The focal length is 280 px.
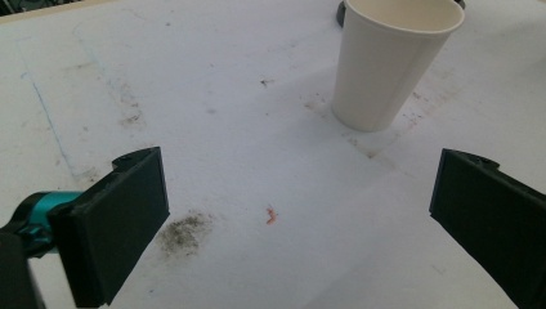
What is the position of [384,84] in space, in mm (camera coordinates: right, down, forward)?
(75, -48, 189)

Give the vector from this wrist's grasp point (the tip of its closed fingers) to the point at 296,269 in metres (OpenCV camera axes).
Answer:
(0.004, 0.058, 0.044)

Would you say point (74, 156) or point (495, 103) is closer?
point (74, 156)

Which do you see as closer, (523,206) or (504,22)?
(523,206)

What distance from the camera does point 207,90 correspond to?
0.828ft

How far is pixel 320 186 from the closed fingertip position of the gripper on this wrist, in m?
0.09

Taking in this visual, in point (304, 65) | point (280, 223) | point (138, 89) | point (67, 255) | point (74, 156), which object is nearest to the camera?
point (67, 255)

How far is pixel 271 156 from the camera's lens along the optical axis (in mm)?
209

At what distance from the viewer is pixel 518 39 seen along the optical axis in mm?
351

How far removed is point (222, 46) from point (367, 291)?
26.4 cm

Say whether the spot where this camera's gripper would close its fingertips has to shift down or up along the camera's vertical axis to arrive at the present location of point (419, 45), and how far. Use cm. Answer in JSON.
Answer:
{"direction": "up", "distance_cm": 7.1}

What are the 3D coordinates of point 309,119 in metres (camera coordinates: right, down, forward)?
(0.031, -0.030, 0.236)

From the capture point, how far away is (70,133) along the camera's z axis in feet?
0.69

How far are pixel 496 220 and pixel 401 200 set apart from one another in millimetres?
125

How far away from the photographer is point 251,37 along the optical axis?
1.033 feet

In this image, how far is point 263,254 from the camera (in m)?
0.16

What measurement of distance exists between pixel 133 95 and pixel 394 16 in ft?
0.73

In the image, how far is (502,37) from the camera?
0.35 metres

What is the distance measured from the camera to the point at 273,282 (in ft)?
0.50

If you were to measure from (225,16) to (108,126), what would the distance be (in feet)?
0.69

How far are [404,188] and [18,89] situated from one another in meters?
0.33

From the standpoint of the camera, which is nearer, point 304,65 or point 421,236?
point 421,236

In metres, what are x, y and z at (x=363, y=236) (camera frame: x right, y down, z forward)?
(0.056, 0.051, 0.173)

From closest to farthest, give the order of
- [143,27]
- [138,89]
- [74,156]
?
[74,156] < [138,89] < [143,27]

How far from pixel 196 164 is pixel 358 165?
0.389 feet

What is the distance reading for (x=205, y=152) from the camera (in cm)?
20.7

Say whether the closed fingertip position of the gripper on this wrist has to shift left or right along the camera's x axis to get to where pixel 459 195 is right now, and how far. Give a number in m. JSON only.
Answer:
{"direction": "right", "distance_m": 0.045}
